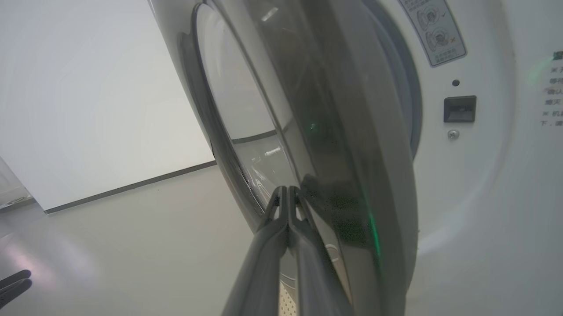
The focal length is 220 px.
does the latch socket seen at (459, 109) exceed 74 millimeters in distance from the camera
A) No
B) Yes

B

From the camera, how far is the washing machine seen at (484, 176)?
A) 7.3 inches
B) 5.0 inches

A

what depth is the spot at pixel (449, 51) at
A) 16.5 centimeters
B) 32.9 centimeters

A

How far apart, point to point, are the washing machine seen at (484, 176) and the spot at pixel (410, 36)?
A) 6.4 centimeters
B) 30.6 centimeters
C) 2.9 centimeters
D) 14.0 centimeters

D

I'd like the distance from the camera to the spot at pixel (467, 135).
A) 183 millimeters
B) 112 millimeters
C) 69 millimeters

A

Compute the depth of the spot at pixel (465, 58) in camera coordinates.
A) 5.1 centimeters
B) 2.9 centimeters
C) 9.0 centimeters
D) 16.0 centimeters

D

